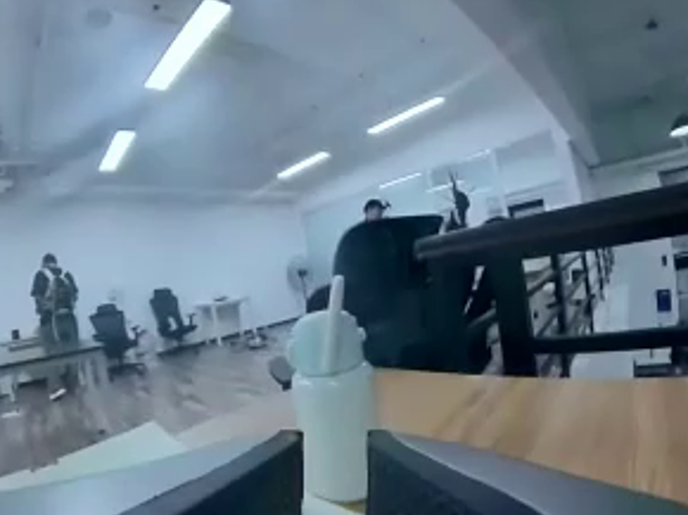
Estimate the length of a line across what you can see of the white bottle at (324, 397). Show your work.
Actual size: about 7.5 cm
Endpoints: (293, 399), (373, 394)
Apparent size = sqrt((373 - 293)^2 + (399 - 394)^2) = 80 px
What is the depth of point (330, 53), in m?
3.67
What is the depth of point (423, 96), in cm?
470.5
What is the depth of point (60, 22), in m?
2.25
